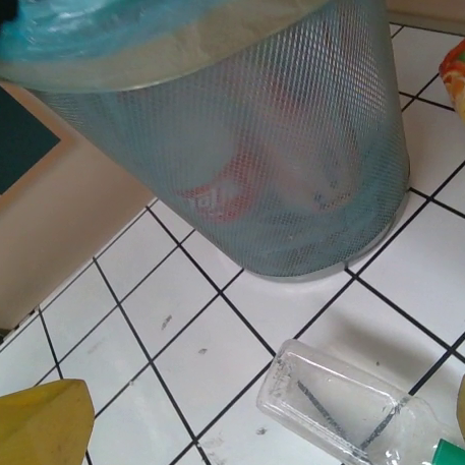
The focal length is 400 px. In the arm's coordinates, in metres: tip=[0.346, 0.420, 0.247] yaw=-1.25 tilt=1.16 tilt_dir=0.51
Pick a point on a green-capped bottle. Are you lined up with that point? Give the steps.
Green-capped bottle: pixel (345, 412)
Where the gripper would land, going straight down: below the picture
Offset right in the picture ≈ -0.038 m
Offset up in the picture ≈ 0.058 m
Picture right, in the arm's axes = (cos(yaw), sin(yaw)) = (cos(-1.25), sin(-1.25)) = (0.315, -0.949)
Picture up, in the arm's axes = (-sin(yaw), cos(yaw)) = (0.949, 0.315)
Move = offset right · picture right + offset up · picture up = -0.038 · (0.315, -0.949) + 0.058 · (0.949, 0.315) = (0.043, 0.054) m
New position = tip + move = (0.346, 0.420) + (0.043, 0.054) = (0.389, 0.474) m
Length of the move = √(0.043² + 0.054²) = 0.069 m
Lined up (within 0.02 m)? 0.069 ≥ 0.02, so no
